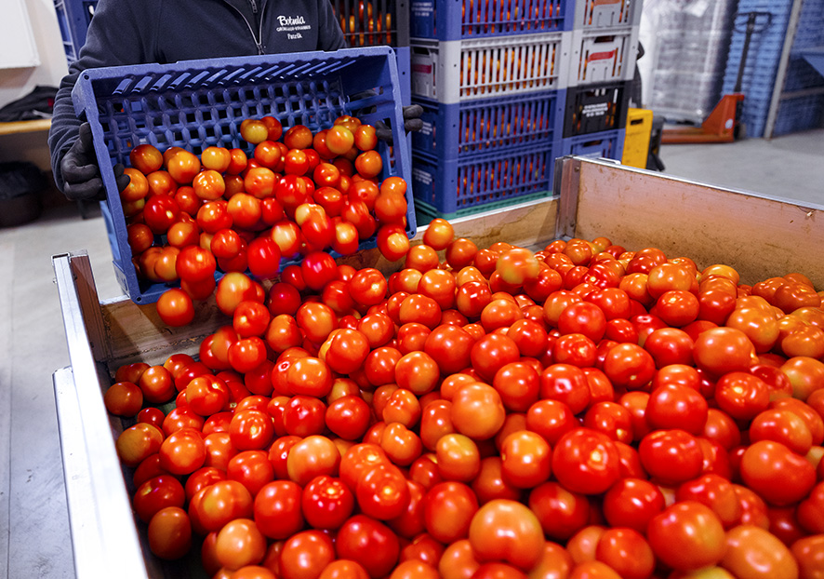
Comparing the white plastic crate near (489, 67) with the blue plastic crate near (223, 108), the nearer to the camera is the blue plastic crate.
The estimated depth of the black glove near (86, 169) from the camera is 3.9 ft.
At its longest, the white plastic crate near (489, 67) measures roughly 1.6 ft.
The span of the blue plastic crate near (223, 108) from edge to edge is 1.9 ft.
To grasp the black glove near (86, 169), the gripper must open about 0.3 ft.
